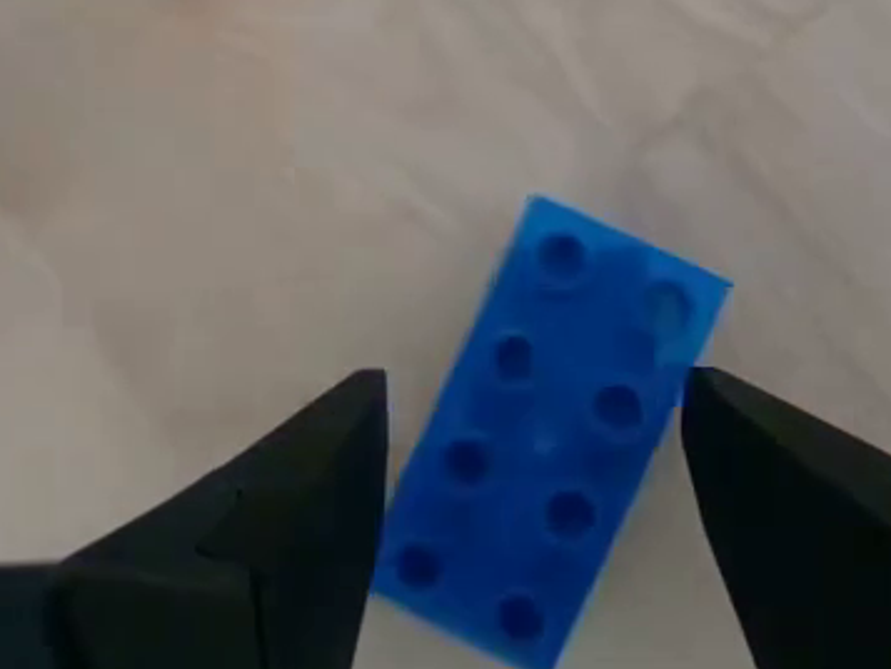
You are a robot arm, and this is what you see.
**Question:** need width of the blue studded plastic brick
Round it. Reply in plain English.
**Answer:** The blue studded plastic brick has a width of 0.03 meters.

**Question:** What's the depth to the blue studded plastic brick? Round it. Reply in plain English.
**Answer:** From the lens, the blue studded plastic brick is about 0.11 meters away.

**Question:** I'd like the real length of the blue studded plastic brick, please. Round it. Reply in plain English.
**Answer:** Along its longest axis, the blue studded plastic brick measures 0.06 meters.

